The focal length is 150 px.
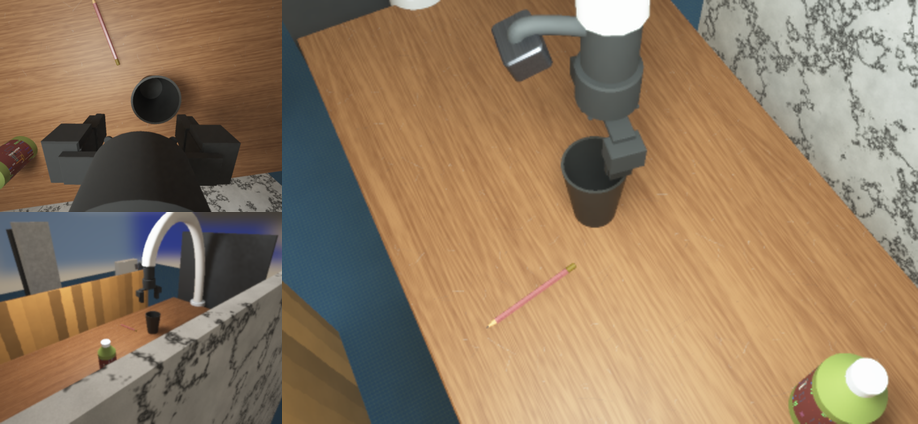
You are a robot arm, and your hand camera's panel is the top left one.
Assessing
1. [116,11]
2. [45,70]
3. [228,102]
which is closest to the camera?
[116,11]

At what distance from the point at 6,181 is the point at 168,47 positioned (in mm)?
389

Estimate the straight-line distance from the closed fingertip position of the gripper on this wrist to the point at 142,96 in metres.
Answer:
0.163

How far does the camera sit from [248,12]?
26.5cm

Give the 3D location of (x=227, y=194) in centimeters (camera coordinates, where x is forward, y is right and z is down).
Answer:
(58.8, 34.5, 35.4)

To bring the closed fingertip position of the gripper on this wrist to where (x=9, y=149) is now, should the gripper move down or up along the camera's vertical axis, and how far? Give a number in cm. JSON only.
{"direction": "down", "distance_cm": 6.8}

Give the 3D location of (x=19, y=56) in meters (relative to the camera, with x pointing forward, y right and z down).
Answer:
(0.283, -0.234, -0.096)

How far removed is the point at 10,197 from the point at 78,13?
49.3cm

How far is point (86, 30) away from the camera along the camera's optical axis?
27.1 cm

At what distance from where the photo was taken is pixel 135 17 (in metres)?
0.265

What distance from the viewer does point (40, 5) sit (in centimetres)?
25.8

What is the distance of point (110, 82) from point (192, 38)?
7.07 inches

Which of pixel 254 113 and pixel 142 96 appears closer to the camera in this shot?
pixel 142 96

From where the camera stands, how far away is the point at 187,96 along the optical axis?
1.027 feet

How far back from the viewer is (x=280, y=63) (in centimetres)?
29.4

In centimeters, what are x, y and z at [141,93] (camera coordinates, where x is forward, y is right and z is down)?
(30.6, 0.1, -2.6)

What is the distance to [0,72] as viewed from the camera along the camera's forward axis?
293mm

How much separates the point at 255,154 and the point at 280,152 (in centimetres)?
6.0

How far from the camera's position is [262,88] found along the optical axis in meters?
0.310

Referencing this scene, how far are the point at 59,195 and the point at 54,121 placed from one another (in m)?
0.220

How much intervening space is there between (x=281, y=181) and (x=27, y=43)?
234.5 cm

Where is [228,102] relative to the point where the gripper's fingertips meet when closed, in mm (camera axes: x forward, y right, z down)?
(177, 189, -26)

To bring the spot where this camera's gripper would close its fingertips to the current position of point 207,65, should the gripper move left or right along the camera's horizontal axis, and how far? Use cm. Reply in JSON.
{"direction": "right", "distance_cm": 13.3}

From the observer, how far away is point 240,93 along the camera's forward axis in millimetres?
312

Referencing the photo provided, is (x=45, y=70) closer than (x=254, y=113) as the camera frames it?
Yes

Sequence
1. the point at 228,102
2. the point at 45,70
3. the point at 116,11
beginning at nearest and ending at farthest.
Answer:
the point at 116,11 < the point at 45,70 < the point at 228,102
